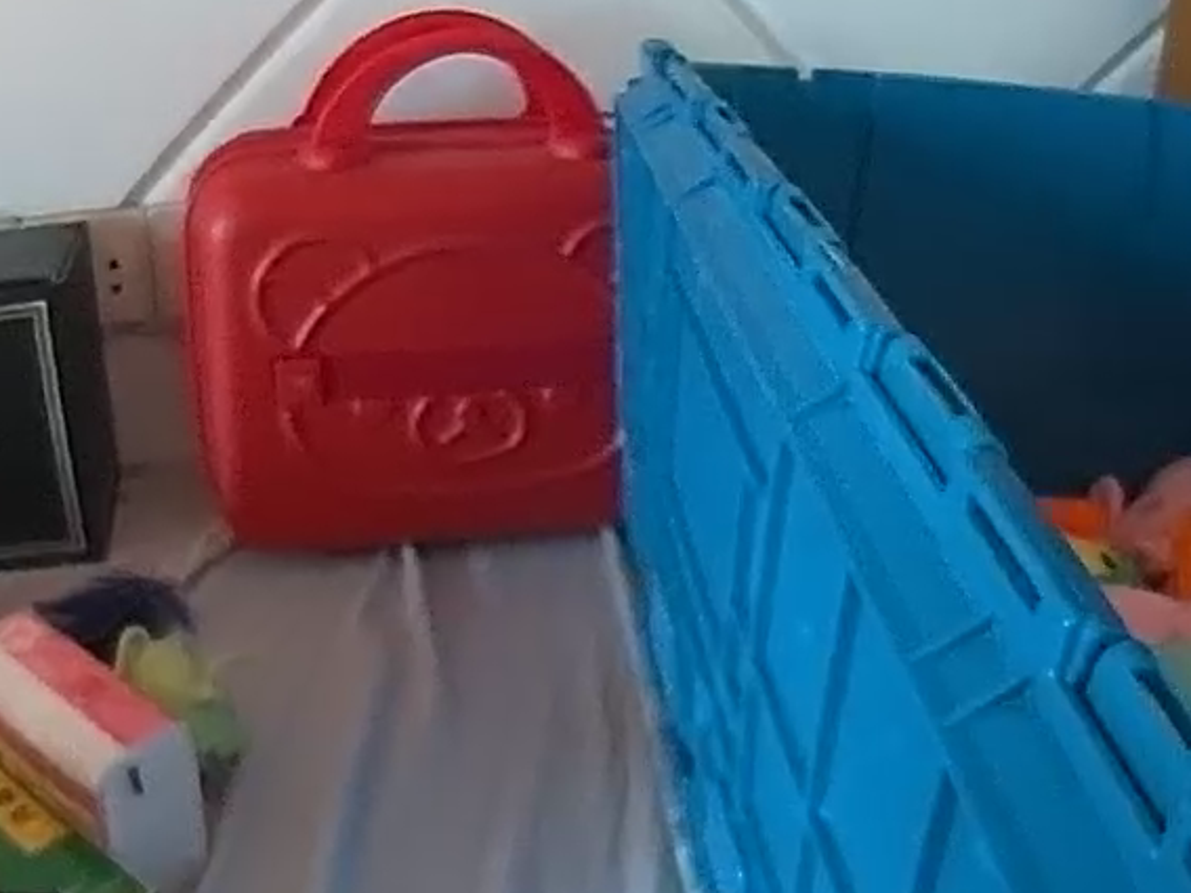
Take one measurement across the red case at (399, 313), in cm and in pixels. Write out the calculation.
Physical size ≈ 28.2 cm
Opposite edges: (389, 21), (407, 540)
Size in pixels = √((407 - 389)² + (540 - 21)²) = 519 px
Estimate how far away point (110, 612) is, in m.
0.638
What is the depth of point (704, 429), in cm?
40.0
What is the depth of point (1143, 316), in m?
0.694
